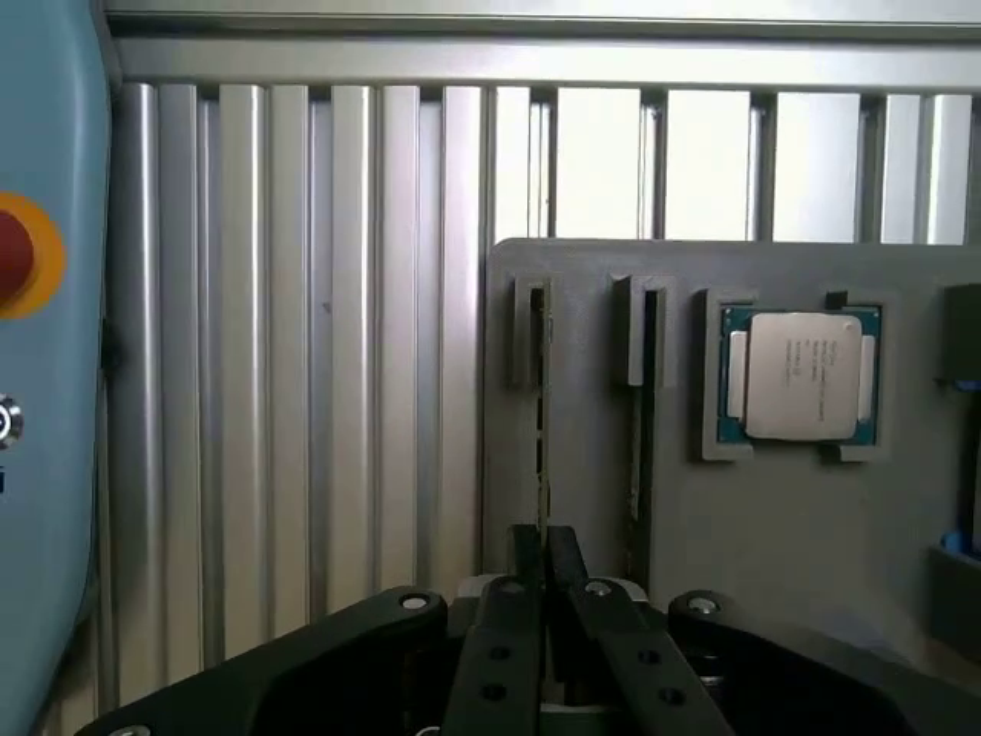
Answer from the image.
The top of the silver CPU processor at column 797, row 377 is 0.9 in above the table.
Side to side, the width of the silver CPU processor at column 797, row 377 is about 1.7 in.
